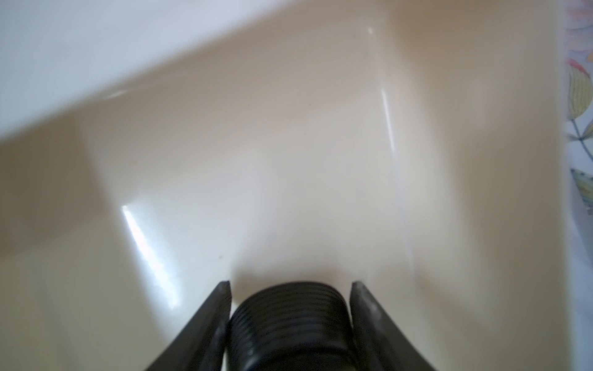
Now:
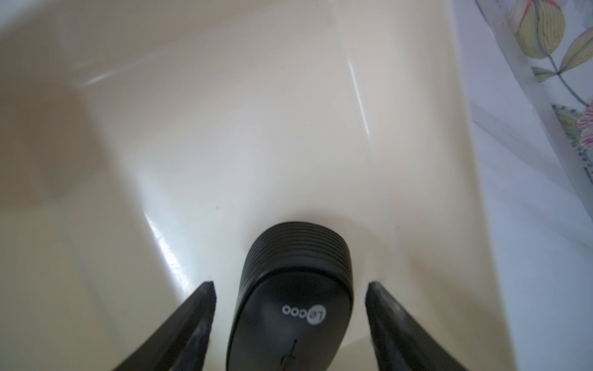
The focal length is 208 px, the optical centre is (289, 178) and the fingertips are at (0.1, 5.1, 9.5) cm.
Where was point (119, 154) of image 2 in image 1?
[116, 201]
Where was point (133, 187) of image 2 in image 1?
[126, 235]
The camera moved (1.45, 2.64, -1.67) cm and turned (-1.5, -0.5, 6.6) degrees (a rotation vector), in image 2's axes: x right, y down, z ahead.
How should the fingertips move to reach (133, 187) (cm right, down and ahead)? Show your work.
In image 1: (126, 235)
Lens distortion: small
Corrected for the turn = (126, 235) rotated by (1.5, 0.5, -6.6) degrees = (137, 247)
Shift in y = 247 - 187 = 60 px
Pixels from centre = 247 - 178 = 69 px
Depth = (focal length × move down - pixels from centre × move ahead) / shift = (208 × 2.64 - 69 × (-1.67)) / 60 = (549.12 - (-115.23)) / 60 = 664.35 / 60 = 11.1 cm
Right of the camera = (x - centre x) × depth / focal length = (133 - 289) × 11.1 / 208 = -8.3 cm
Down from the camera = (y - centre y) × depth / focal length = (187 - 178) × 11.1 / 208 = 0.5 cm
Offset = (right, down, depth) - fingertips = (-8.3, 0.5, 11.1) - (0.1, 5.1, 9.5) = (-8.4, -4.6, 1.6) cm
If I closed now, would that point be between the fingertips? no
